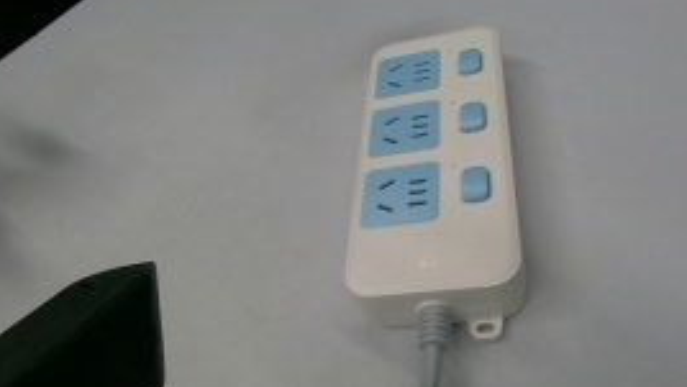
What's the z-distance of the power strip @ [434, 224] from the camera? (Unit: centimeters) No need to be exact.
23cm.
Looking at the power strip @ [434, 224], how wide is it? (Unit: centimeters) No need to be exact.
7cm.
